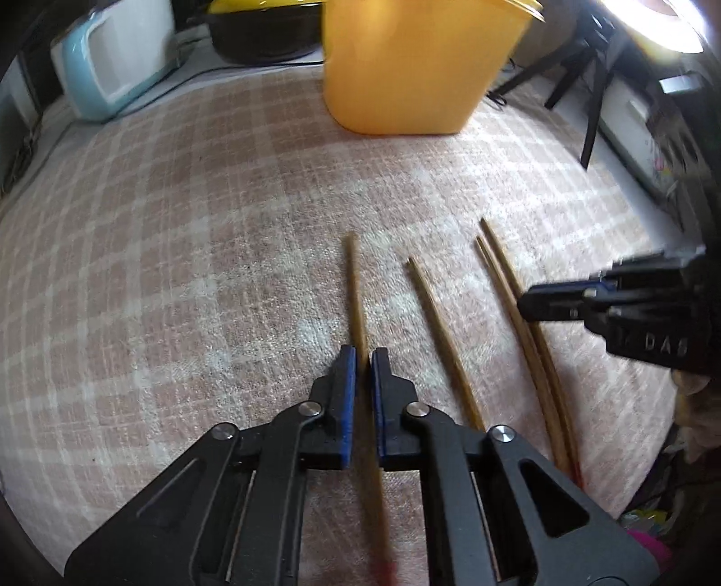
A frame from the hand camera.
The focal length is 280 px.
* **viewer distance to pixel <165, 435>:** 0.096 m
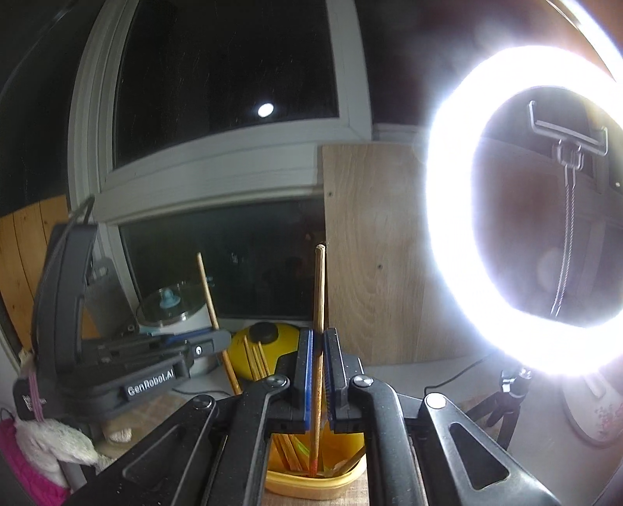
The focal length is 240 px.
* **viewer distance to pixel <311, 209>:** 0.478 m
